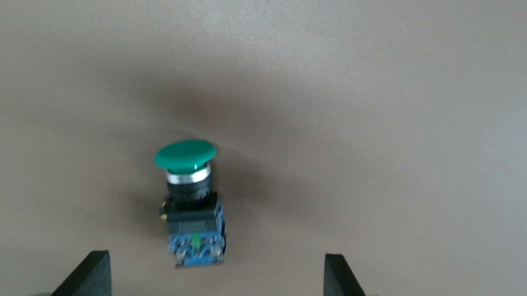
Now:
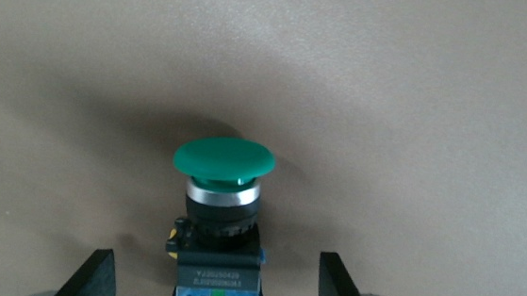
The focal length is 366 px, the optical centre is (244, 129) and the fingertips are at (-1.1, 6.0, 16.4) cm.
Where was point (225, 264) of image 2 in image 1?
[195, 218]
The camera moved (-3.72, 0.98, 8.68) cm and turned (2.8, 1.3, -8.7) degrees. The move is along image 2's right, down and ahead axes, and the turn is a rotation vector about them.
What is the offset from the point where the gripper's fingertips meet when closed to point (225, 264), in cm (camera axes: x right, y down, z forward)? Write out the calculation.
Same point in image 1: (195, 218)
Lens distortion: small
Corrected for the turn = (195, 218) rotated by (-2.8, -1.3, 8.7) degrees = (171, 228)
Shift in x = 171 - 225 = -54 px
Pixels from centre = 171 - 244 = -73 px
Depth = (focal length * move right - pixels from centre * move ahead) / shift = (366 * (-3.72) - (-73) * 8.68) / (-54) = (-1361.52 - (-633.64)) / (-54) = -727.88 / (-54) = 13.5 cm
Right of the camera = (x - centre x) * depth / focal length = (225 - 244) * 13.5 / 366 = -0.7 cm
Down from the camera = (y - centre y) * depth / focal length = (264 - 129) * 13.5 / 366 = 5.0 cm
From the fingertips = (right, down, depth) - fingertips = (-0.7, 5.0, 13.5) - (-1.1, 6.0, 16.4) = (0.4, -1.0, -2.9) cm
Between the fingers? maybe
